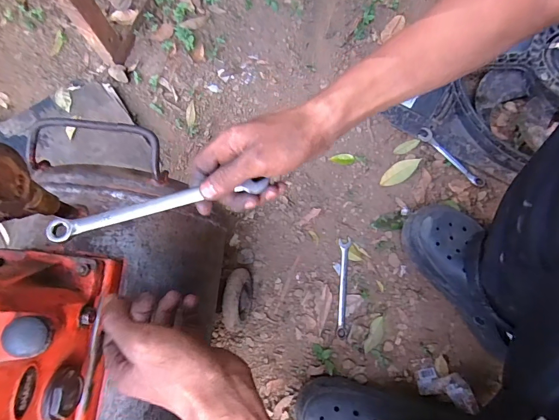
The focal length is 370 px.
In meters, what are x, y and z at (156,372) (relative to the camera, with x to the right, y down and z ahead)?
(-0.082, 0.108, 0.246)

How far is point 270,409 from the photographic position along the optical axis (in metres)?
0.58

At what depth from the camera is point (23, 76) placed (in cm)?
72.6

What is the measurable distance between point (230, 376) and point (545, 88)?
0.68 meters

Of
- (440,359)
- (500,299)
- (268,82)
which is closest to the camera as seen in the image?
(500,299)

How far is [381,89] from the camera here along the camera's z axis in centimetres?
32.0

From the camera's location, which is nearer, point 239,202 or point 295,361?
point 239,202

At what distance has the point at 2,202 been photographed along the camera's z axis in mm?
249

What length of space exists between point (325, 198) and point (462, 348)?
329 millimetres

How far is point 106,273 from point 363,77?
11.08 inches

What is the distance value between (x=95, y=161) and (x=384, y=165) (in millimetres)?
526

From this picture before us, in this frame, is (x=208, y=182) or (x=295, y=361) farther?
(x=295, y=361)

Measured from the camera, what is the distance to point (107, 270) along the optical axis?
1.089ft

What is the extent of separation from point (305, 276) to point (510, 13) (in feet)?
1.48

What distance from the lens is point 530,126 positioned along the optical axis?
2.102 ft

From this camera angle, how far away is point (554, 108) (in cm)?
64.4

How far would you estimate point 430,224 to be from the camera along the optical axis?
57.4 cm

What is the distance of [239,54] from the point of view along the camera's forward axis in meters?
0.72

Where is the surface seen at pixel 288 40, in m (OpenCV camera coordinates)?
(0.018, -0.333, 0.730)

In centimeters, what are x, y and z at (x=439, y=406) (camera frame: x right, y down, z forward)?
(24.0, 29.3, 55.4)

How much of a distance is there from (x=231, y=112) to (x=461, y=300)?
0.51 meters

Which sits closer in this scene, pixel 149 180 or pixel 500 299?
pixel 149 180

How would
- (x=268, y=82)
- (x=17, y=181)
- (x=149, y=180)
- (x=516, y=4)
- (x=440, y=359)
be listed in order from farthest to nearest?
(x=268, y=82)
(x=440, y=359)
(x=149, y=180)
(x=516, y=4)
(x=17, y=181)
